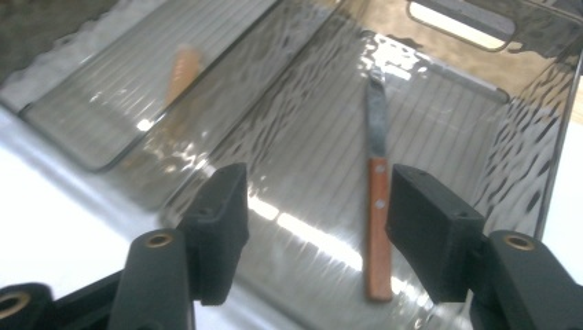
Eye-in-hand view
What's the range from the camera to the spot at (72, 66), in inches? 10.2 in or so.
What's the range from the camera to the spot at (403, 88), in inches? 10.4 in or so.
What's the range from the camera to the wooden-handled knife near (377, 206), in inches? 8.0 in or so.
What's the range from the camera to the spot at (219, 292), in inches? 2.9 in or so.
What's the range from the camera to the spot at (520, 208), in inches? 6.3 in or so.
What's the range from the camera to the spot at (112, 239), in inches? 7.9 in or so.
